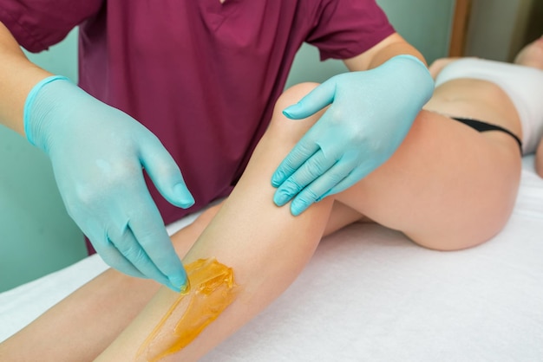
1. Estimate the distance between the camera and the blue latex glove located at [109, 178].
0.562 meters.
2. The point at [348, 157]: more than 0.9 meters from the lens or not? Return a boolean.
false
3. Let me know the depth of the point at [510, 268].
I'd say 0.747 meters.
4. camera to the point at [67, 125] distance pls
I'd estimate 0.592 meters.
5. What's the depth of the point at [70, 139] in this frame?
Depth: 0.585 meters.
